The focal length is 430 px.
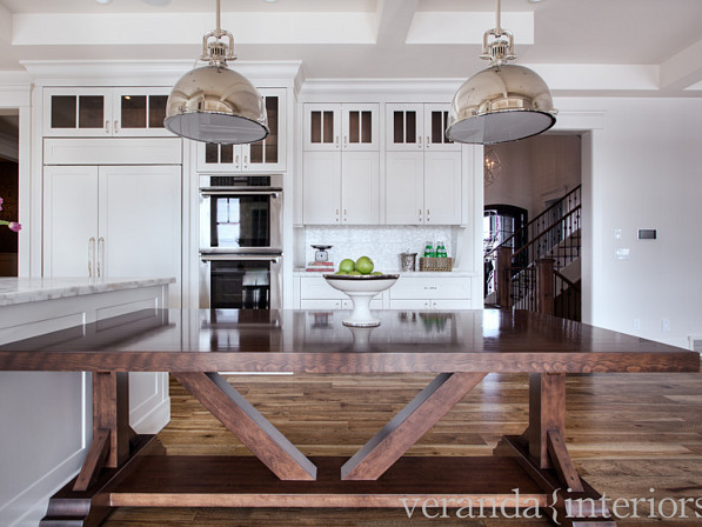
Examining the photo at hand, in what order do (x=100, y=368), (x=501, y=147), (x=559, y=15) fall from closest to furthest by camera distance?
1. (x=100, y=368)
2. (x=559, y=15)
3. (x=501, y=147)

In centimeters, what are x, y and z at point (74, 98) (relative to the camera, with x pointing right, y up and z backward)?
(-244, 146, -380)

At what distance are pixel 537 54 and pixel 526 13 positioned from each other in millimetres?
750

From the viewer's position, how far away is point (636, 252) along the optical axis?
4429 millimetres

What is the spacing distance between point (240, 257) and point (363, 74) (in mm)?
2003

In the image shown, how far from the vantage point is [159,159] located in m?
3.79

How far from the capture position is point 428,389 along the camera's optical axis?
175 centimetres

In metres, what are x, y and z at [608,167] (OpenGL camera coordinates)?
(2.65, 0.99, -4.42)

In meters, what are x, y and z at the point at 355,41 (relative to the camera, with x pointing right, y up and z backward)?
(0.04, 1.72, -3.34)

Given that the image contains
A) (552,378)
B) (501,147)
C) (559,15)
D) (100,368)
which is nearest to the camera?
(100,368)

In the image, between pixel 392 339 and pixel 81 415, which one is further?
pixel 81 415

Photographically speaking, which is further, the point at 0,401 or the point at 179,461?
the point at 179,461

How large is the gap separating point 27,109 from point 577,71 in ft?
17.0

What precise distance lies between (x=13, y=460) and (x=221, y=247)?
2478 millimetres

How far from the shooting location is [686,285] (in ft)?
14.6

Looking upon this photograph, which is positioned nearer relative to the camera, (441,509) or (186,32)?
(441,509)

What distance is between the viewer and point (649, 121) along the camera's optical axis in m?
4.43

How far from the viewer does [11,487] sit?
1.40 m

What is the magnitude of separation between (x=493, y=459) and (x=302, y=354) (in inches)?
44.9

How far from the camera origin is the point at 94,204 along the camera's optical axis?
3802 mm

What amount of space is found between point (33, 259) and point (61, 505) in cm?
317

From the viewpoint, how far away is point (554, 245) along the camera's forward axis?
309 inches

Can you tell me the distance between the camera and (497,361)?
46.8 inches
